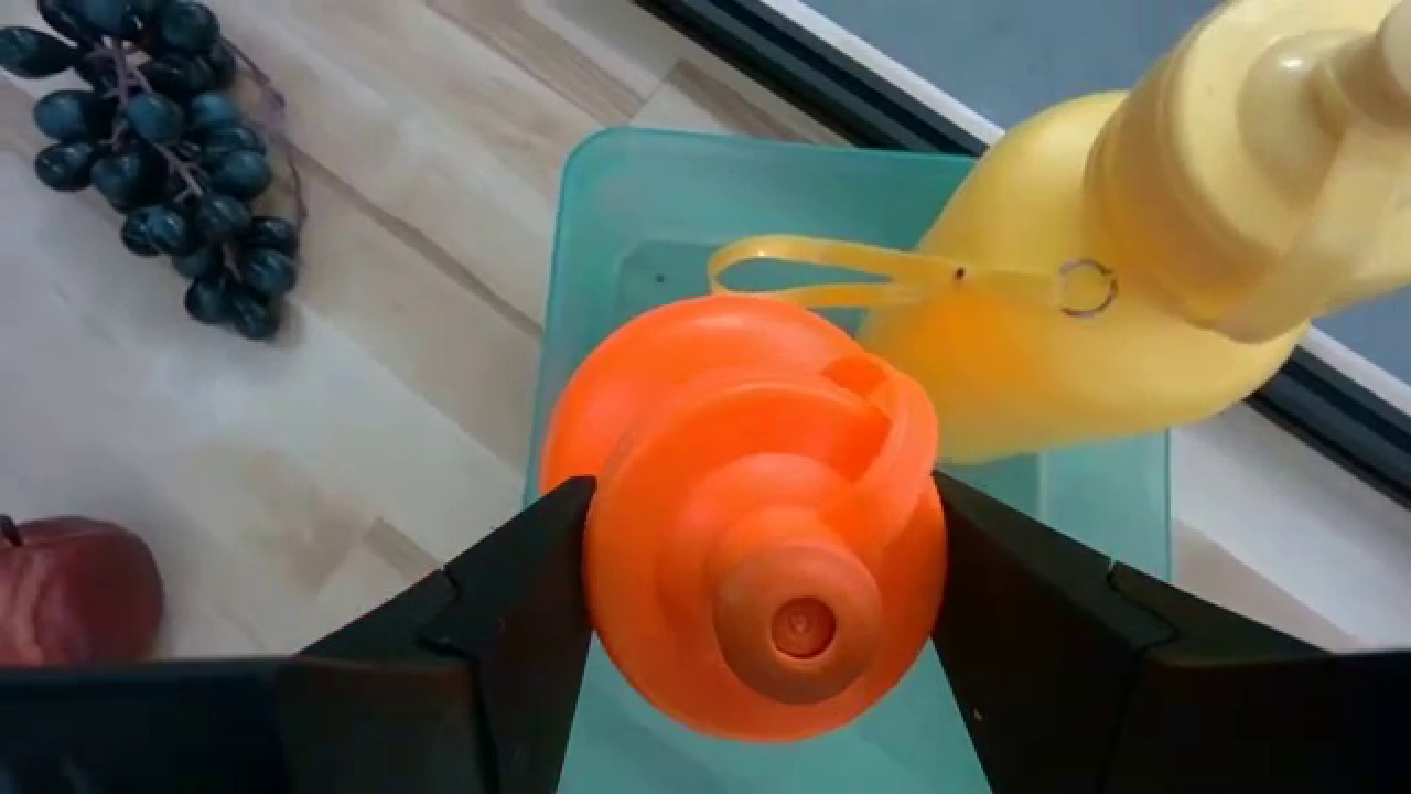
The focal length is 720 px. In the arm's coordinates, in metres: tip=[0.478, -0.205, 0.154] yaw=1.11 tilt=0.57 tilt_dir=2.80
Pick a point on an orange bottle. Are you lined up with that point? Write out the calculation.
Orange bottle: pixel (750, 541)
Going straight down, the gripper lands at: (770, 519)
Gap right in the image ≈ -0.003 m
Gap up in the image ≈ -0.004 m
Image right, in the arm's axes = (cos(yaw), sin(yaw)) = (cos(1.11), sin(1.11)) = (0.445, 0.896)
Image up, in the arm's axes = (-sin(yaw), cos(yaw)) = (-0.896, 0.445)
Move = gap right × image right + gap up × image up = -0.003 × (0.445, 0.896) + (-0.004) × (-0.896, 0.445) = (0.002, -0.004) m
Goal = tip + move = (0.478, -0.205) + (0.002, -0.004) = (0.480, -0.209) m
Distance to move = √(0.002² + (-0.004)²) = 0.004 m
Lined up (within 0.02 m)? 0.004 < 0.02, so yes
